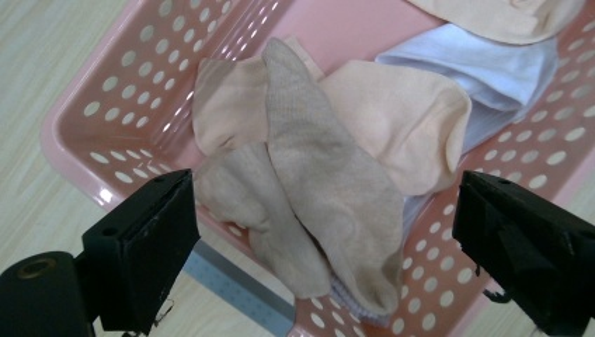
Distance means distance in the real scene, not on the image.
distance the spot at pixel (261, 205) to the spot at pixel (242, 103) = 8.2 cm.
distance the spot at pixel (480, 75) to the spot at pixel (284, 111) = 12.2 cm.
distance the spot at pixel (574, 156) to the spot at pixel (4, 136) = 34.8 cm.
nearer the camera, the spot at pixel (299, 301) or the spot at pixel (242, 103) = The spot at pixel (299, 301).
the spot at pixel (261, 205) depth = 16.1 cm.
the spot at pixel (284, 111) distance from lens = 15.7 cm.
